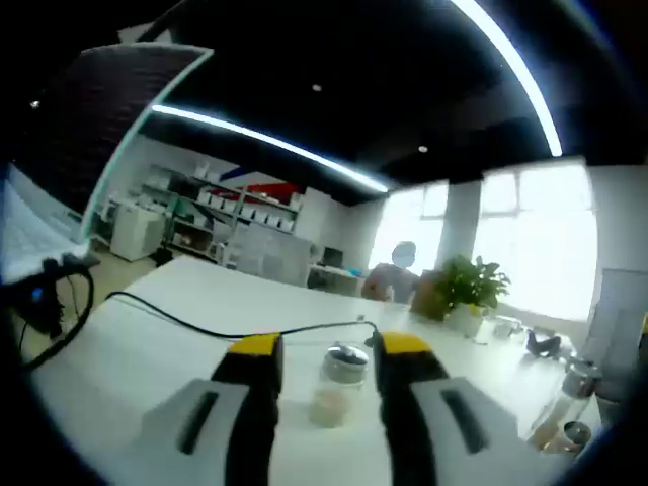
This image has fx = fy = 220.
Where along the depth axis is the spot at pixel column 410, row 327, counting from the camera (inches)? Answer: around 27.6 inches
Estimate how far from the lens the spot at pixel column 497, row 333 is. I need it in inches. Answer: around 29.3 inches
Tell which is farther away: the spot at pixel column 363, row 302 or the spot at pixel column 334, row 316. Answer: the spot at pixel column 363, row 302
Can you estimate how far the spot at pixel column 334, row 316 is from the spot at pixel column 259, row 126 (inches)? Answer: around 150.5 inches
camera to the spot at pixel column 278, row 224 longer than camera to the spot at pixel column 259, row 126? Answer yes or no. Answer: yes
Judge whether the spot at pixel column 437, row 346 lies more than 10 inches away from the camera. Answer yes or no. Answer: yes
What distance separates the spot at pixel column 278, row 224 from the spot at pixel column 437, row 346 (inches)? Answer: around 188.5 inches
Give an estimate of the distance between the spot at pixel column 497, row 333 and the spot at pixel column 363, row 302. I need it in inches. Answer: around 29.8 inches
